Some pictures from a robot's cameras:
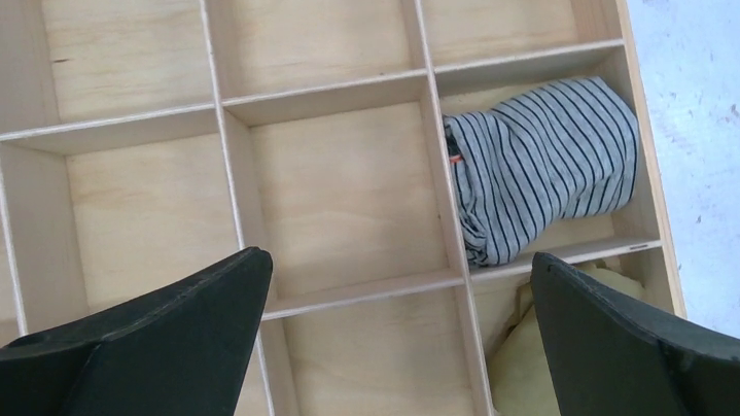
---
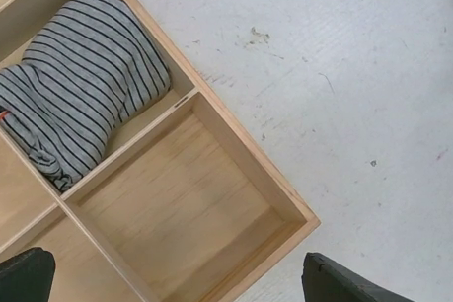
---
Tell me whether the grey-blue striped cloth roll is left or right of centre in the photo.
left

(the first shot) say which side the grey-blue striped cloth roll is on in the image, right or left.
right

